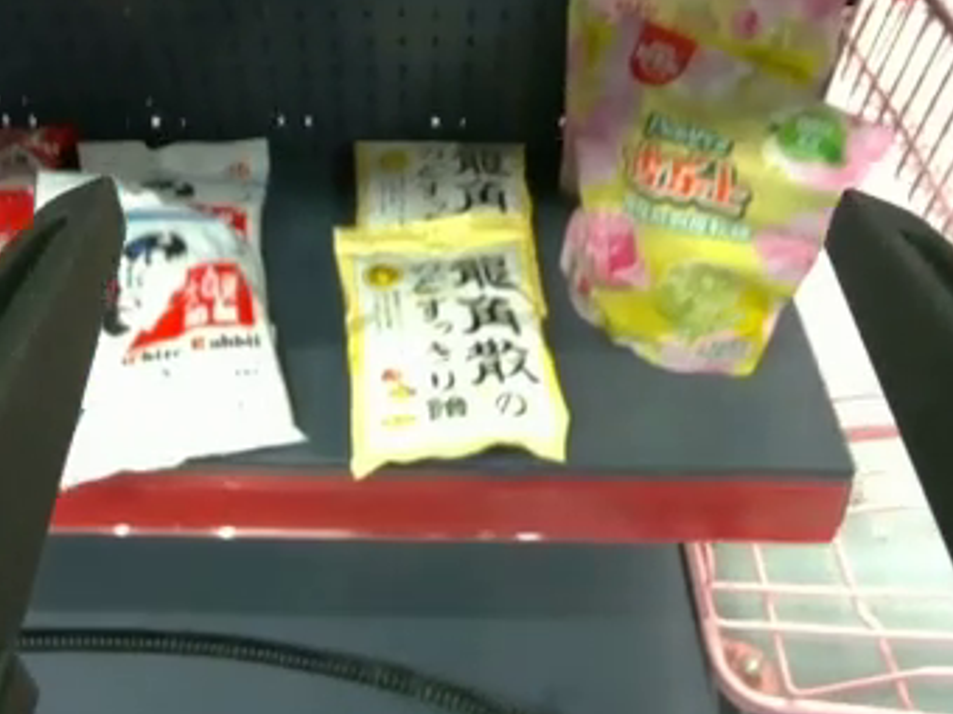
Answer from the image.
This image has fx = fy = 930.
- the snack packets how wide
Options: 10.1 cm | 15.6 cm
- 10.1 cm
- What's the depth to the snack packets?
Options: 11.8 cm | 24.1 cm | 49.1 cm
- 49.1 cm
